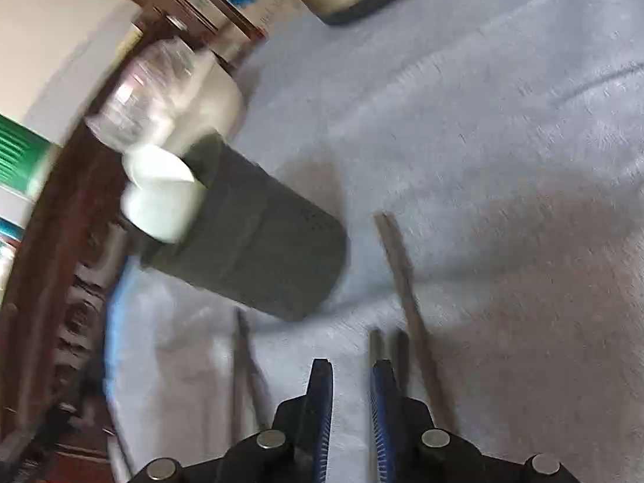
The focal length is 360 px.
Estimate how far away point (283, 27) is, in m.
0.488
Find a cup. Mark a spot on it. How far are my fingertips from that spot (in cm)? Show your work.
Where the fingertips would meet: at (348, 374), depth ≈ 12.9 cm
Cup: at (258, 249), depth ≈ 17.5 cm
Ahead = object depth − fingertip depth = 17.5 − 12.9 = 4.6 cm
Right of the fingertips ≈ -4.4 cm
Down from the fingertips ≈ -5.0 cm
Total distance = √(ahead² + right² + down²) = √(4.6² + (-4.4)² + (-5.0)²) = 8.1 cm
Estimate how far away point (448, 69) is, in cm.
21.8
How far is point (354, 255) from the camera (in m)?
0.212
